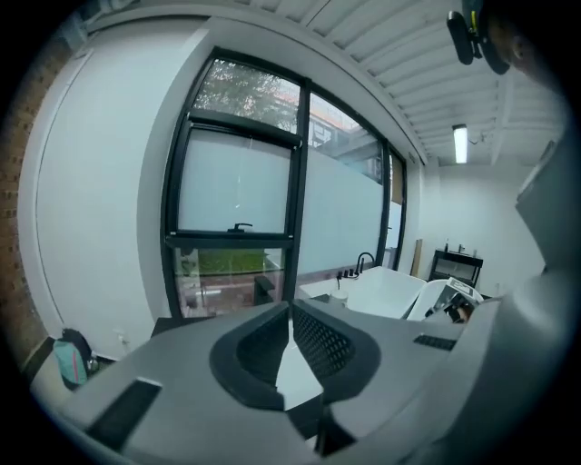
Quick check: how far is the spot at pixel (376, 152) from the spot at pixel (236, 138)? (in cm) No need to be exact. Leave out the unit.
289
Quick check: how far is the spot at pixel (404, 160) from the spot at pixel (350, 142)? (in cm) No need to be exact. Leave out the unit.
291
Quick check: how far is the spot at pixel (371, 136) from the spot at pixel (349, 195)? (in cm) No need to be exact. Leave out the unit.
171
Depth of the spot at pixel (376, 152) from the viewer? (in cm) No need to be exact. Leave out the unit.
251
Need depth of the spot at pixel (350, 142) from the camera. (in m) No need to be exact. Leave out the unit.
2.03
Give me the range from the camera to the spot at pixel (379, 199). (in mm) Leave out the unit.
2711
